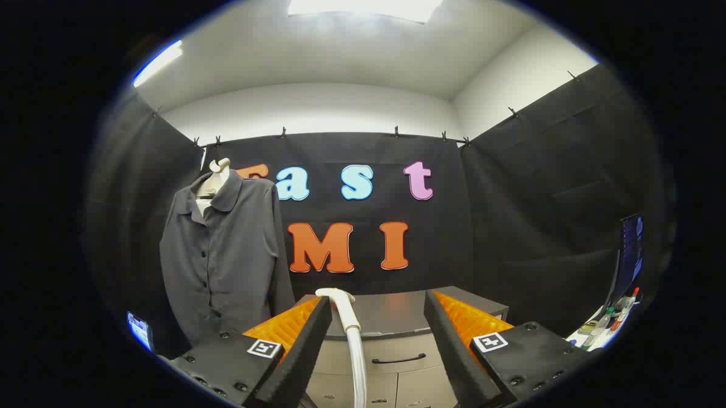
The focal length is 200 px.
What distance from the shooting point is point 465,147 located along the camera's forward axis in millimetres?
1357

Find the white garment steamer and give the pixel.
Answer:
[341, 300]

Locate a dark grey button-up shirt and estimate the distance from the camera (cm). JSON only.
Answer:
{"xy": [223, 256], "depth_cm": 41.9}

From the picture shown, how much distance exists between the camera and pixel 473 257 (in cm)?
116.8

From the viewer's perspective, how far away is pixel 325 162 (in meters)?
1.286

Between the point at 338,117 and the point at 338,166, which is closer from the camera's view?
the point at 338,166

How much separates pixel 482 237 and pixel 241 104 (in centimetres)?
332.1

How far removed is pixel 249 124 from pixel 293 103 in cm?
64.5

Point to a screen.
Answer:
[630, 250]

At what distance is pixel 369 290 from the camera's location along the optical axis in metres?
1.105

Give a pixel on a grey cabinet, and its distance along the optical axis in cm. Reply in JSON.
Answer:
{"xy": [401, 314], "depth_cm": 42.2}

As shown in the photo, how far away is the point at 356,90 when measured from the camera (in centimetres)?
239.8

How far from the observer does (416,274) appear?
114.5cm

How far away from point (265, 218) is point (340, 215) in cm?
72.6

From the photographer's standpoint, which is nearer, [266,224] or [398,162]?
[266,224]

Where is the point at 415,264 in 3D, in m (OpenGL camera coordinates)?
(0.326, -0.427, -1.160)

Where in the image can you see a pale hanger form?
(214, 176)

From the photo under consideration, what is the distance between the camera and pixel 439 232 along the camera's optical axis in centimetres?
120.7

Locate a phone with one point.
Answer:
(139,331)

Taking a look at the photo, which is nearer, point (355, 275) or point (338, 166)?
point (355, 275)

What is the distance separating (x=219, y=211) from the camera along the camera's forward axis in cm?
45.7

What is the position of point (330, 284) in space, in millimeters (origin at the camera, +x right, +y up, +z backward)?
(-201, -548, -1091)

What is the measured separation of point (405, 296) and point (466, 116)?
2528 mm
